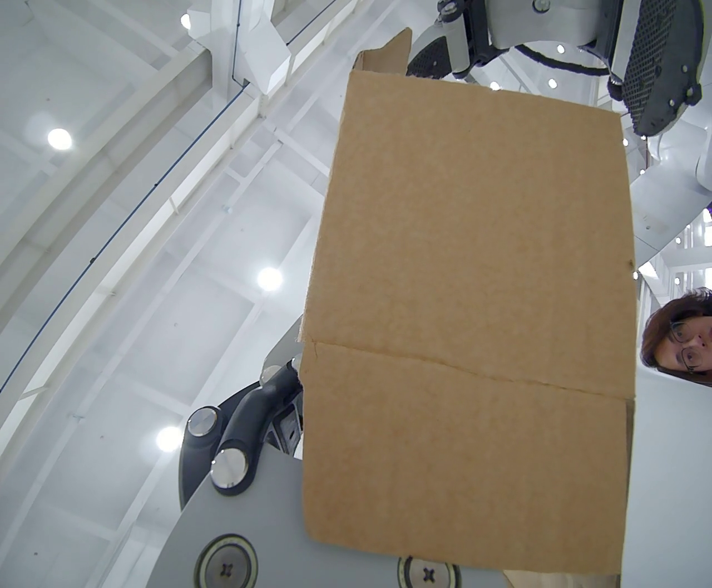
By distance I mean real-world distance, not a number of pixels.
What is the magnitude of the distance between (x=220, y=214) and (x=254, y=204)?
1.346 feet

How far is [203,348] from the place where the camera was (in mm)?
3122

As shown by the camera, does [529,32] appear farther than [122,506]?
No

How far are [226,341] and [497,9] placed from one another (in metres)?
3.500

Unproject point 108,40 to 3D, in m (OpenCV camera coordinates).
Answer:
(-2.328, -2.439, 2.371)

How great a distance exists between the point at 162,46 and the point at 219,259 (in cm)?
227.2

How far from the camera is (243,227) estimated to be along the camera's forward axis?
322.1 centimetres

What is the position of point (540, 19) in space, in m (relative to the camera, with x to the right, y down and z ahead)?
(0.098, -0.131, 0.115)

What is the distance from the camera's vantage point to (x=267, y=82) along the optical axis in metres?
2.611

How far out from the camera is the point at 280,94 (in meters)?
3.061

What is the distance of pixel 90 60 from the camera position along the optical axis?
2335mm

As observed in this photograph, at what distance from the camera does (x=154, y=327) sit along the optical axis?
296.7 centimetres

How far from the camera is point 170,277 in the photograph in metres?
2.979

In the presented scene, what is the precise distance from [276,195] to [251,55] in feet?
4.594

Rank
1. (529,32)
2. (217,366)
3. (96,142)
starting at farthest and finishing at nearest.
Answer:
1. (217,366)
2. (96,142)
3. (529,32)

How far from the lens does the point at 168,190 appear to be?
2549 mm

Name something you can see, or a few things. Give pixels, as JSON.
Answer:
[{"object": "carton panel", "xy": [468, 268]}]

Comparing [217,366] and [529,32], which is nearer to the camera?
[529,32]
